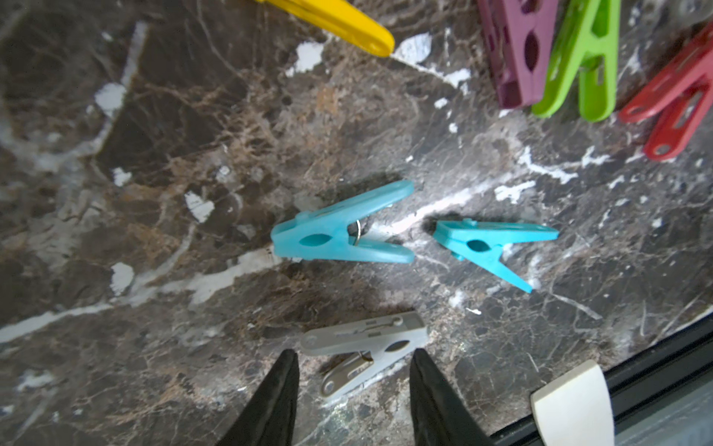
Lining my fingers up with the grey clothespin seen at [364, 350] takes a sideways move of 0.5 centimeters right.
